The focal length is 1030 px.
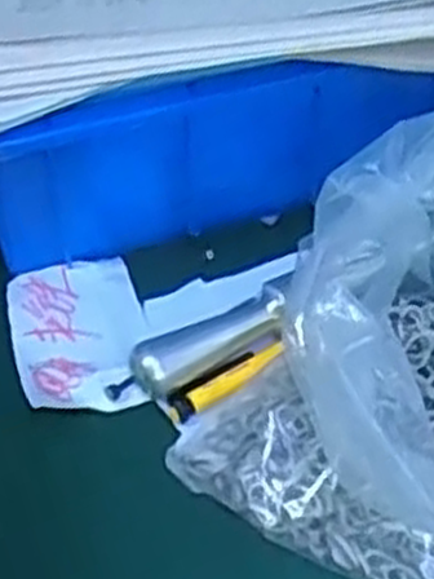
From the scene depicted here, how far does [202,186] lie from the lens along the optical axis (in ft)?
1.40

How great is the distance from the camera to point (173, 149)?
1.319 feet

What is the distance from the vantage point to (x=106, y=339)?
41.2 centimetres

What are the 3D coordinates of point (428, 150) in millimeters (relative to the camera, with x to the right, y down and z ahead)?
(75, -49, 363)

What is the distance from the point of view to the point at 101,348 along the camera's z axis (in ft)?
1.34

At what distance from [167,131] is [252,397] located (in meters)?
0.10

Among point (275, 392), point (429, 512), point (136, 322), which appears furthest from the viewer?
point (136, 322)

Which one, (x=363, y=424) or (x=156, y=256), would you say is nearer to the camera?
(x=363, y=424)

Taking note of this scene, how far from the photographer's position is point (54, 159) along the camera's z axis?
382 millimetres

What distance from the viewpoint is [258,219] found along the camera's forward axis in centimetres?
45.2

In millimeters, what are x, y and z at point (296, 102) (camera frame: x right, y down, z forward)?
(31, -73, 404)

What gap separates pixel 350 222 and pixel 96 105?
0.10m

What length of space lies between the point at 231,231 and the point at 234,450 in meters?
0.12

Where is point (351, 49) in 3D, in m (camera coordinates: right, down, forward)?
(0.048, -0.085, 0.364)

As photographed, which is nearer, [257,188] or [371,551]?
[371,551]

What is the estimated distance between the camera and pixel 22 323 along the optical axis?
16.31 inches

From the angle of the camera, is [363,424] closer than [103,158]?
Yes

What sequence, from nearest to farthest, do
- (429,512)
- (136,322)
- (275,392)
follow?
(429,512)
(275,392)
(136,322)

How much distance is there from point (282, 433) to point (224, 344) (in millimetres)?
47

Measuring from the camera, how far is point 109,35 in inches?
14.72

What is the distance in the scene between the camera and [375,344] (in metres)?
0.35

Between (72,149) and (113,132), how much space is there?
1.6 cm

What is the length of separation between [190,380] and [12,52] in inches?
5.35
